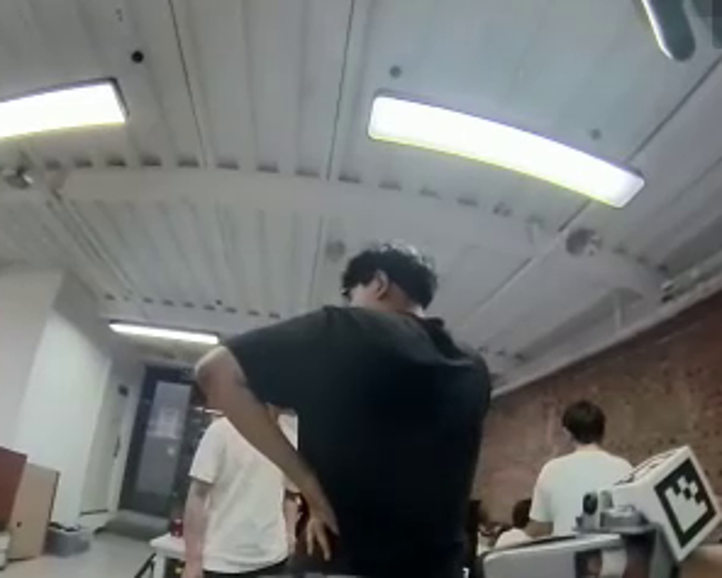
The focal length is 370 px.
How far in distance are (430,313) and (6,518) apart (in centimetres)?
434.2

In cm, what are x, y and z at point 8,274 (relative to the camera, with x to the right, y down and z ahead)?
(-356.6, -41.3, 284.8)

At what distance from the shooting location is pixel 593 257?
253.8cm

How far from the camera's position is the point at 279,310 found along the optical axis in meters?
3.862

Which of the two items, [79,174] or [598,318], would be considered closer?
[79,174]

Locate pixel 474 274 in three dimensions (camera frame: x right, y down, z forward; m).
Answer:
(0.909, -0.135, 3.052)

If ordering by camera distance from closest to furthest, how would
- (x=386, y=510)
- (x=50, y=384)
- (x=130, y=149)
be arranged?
(x=386, y=510) → (x=130, y=149) → (x=50, y=384)

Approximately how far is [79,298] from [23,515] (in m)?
2.312

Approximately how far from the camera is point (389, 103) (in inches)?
55.80

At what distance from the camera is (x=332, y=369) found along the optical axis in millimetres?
630

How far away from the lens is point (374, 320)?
714mm

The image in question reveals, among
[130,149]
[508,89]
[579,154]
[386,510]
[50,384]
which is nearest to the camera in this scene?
[386,510]

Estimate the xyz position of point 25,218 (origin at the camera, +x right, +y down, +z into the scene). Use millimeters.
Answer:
(-2703, -793, 2390)

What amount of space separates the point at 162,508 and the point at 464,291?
397.8cm

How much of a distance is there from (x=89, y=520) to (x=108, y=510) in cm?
27.7

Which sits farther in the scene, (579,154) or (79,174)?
(79,174)

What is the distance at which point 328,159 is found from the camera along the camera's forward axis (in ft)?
7.086

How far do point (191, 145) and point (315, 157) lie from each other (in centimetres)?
71.8

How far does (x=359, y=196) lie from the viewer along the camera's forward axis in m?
2.286

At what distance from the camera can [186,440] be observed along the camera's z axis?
3.723 metres

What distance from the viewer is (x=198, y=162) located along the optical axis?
2.145 metres

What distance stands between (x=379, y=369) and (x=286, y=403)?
174 mm
